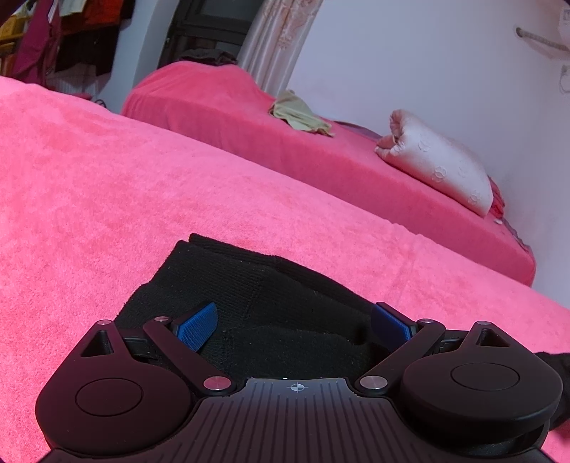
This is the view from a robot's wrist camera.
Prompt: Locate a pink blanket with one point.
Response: (106,177)

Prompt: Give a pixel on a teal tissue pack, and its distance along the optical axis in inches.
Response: Not in the image

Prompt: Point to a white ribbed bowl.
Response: No white ribbed bowl in view

